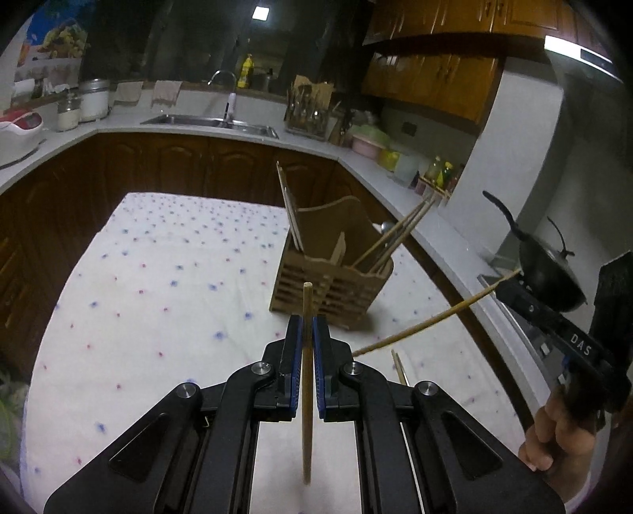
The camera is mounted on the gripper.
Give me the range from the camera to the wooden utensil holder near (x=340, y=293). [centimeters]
33.4 cm

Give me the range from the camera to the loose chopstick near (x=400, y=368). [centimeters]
33.6 cm

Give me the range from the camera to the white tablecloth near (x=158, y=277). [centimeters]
33.7 cm

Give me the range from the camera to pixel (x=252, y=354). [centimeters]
29.5 cm

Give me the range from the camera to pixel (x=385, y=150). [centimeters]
141.4 cm

